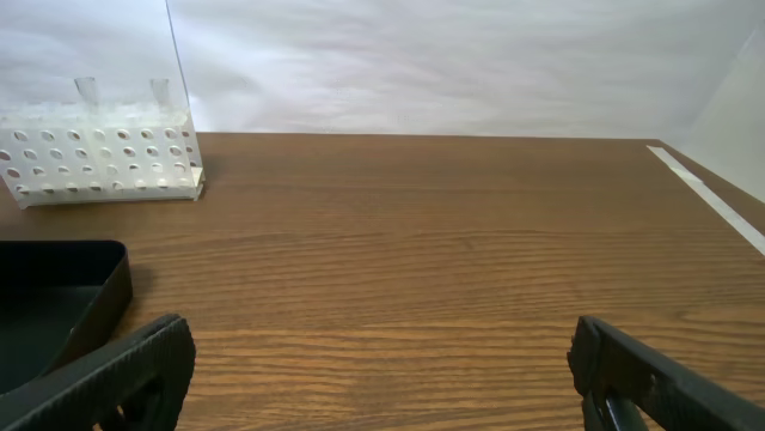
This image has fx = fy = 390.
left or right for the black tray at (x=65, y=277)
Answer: left
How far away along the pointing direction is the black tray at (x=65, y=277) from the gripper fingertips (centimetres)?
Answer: 15.0 cm
